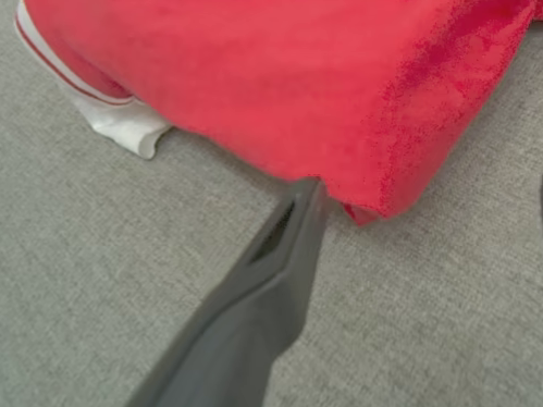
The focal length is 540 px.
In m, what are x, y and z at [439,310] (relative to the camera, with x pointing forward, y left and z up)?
(0.138, -0.043, -0.029)

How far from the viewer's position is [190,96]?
0.506ft

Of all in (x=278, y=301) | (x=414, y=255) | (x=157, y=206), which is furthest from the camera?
(x=157, y=206)

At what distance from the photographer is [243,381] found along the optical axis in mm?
75

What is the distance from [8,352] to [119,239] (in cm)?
5.1

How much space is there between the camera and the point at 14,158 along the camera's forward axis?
25.8 centimetres

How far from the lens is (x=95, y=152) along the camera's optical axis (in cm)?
23.3

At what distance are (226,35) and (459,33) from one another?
0.062m

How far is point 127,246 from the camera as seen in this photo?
0.201 metres

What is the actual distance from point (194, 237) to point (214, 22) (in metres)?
0.071

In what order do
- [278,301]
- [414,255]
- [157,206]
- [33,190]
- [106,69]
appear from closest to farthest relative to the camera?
[278,301]
[414,255]
[106,69]
[157,206]
[33,190]

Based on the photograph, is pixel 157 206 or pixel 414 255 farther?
pixel 157 206

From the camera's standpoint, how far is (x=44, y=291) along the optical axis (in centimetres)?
21.2

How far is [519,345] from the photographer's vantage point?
0.409 feet

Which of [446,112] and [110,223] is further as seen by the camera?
[110,223]

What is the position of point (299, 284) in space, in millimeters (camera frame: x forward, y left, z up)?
(90, -5, -13)

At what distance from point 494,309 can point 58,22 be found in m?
0.160

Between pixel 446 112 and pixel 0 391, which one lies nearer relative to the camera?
pixel 446 112

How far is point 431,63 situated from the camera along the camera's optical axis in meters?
0.127

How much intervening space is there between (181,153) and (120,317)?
5.9 centimetres

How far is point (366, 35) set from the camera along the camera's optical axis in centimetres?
13.3

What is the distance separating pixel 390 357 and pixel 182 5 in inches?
4.50

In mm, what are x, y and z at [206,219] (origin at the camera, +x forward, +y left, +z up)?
(190, 21, -5)
